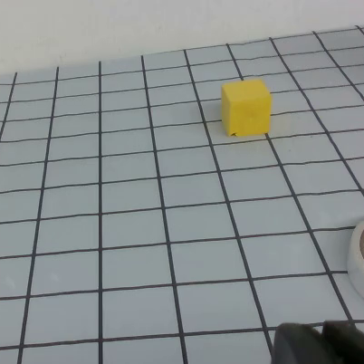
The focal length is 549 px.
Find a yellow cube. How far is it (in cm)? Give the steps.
Location: (244, 107)
Edge pixels: (246, 79), (246, 136)
Size in the image = 136 − 79 = 57 px
Real size ≈ 4.9 cm
Depth = focal length × real size ÷ size in the image = 549 × 4.9 ÷ 57 = 47.2 cm
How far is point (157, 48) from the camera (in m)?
0.65
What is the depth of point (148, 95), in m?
0.57
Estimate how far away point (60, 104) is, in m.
0.58
